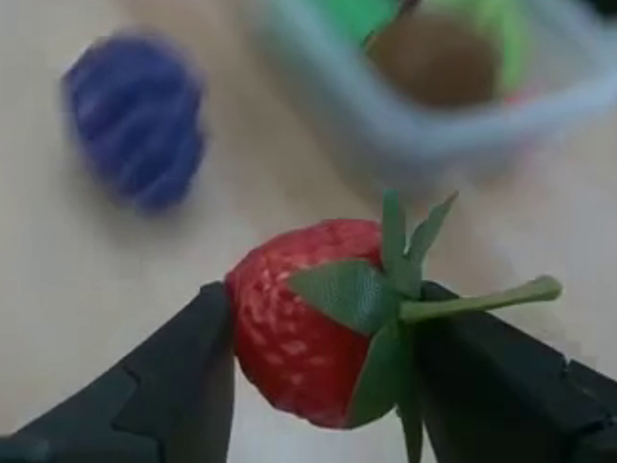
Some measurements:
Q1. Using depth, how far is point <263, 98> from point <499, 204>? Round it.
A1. roughly 0.11 m

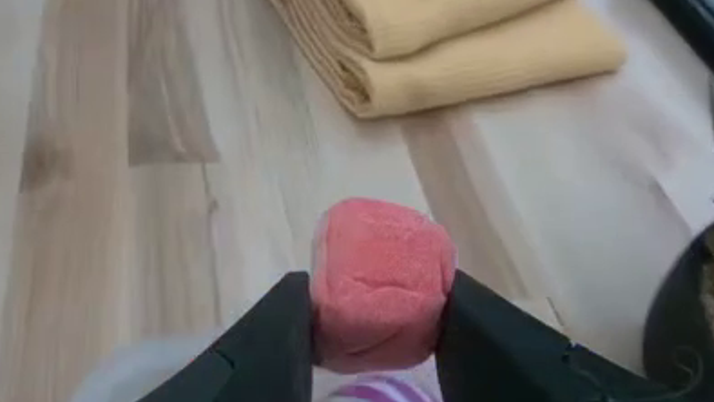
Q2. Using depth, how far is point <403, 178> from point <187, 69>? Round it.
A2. roughly 0.12 m

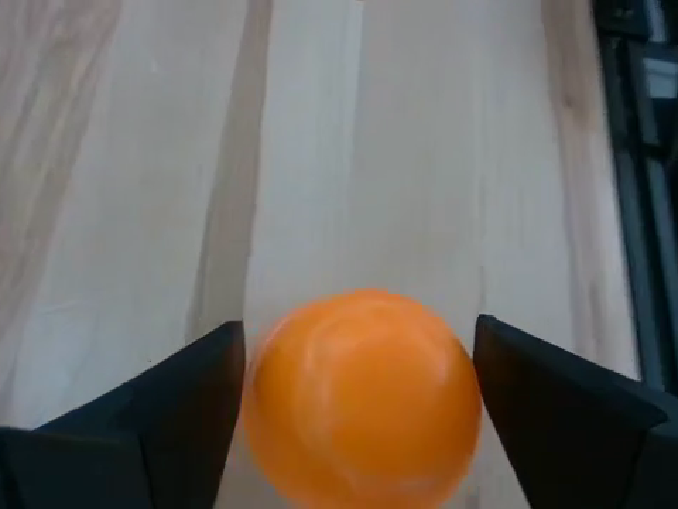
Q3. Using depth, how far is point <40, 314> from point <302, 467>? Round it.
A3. roughly 0.09 m

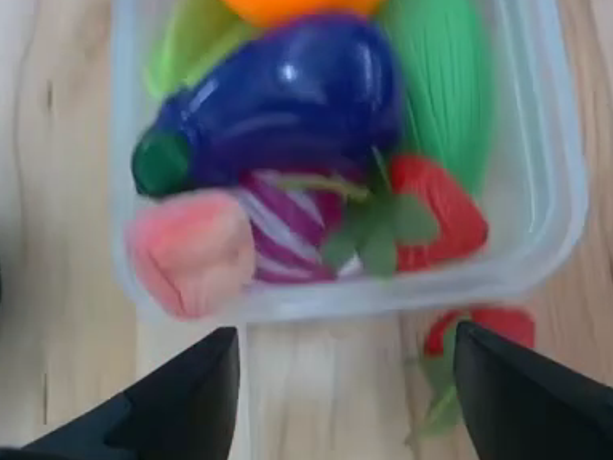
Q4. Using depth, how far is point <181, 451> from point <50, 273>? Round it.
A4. roughly 0.17 m

